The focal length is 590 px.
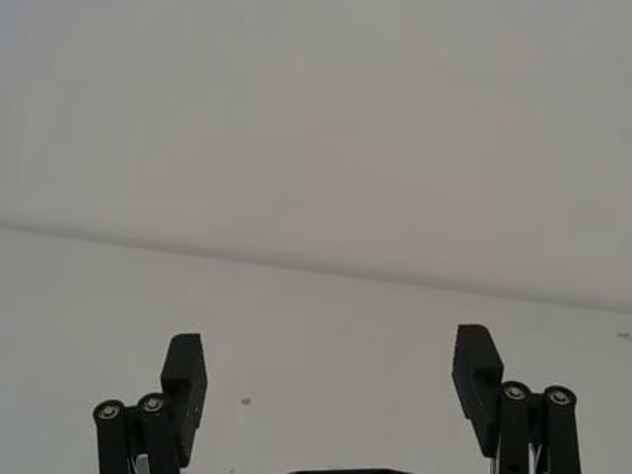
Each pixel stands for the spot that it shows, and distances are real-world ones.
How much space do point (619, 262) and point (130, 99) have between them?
0.378 meters

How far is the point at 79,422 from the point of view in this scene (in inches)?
12.75

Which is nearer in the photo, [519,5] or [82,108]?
[519,5]

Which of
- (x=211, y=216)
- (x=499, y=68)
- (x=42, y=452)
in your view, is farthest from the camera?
(x=211, y=216)

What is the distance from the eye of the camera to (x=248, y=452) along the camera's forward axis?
0.310 meters

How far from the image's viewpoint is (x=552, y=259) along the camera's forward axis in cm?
43.0

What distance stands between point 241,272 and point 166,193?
9.0 centimetres

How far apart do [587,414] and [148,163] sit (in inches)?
14.16

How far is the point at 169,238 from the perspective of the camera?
19.67 inches

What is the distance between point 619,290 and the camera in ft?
1.419

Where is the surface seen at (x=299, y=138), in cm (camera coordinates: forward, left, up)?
(43.1, 1.2, 7.1)

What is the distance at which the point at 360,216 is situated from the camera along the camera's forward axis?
449mm

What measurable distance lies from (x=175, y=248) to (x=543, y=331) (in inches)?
11.84

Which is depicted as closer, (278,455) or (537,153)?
(278,455)

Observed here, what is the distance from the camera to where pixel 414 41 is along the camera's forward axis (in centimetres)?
38.2

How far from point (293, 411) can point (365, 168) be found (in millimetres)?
184

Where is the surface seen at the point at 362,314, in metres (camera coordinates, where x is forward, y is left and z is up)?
(0.423, -0.033, -0.056)

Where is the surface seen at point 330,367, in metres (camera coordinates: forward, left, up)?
(0.372, -0.009, -0.083)

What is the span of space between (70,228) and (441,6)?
35.5cm

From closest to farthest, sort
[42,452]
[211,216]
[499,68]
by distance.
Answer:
[42,452] → [499,68] → [211,216]

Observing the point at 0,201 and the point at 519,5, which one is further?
the point at 0,201

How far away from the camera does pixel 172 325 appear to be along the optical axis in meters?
0.403

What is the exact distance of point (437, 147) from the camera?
411mm
